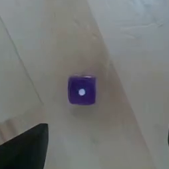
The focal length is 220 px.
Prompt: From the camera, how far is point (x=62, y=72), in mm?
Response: The depth of point (x=62, y=72) is 116 millimeters.

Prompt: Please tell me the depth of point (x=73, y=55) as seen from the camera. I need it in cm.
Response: Seen from the camera, point (x=73, y=55) lies at a depth of 11.4 centimeters.

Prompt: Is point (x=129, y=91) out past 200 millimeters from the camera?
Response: no

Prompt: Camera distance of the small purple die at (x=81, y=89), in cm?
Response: The z-distance from the camera to the small purple die at (x=81, y=89) is 10.3 centimeters.

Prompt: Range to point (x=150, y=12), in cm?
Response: Point (x=150, y=12) sits 10.9 centimeters from the camera.

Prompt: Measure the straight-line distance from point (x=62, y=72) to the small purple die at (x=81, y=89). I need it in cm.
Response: A string stretched from point (x=62, y=72) to the small purple die at (x=81, y=89) would measure 1.9 centimeters.

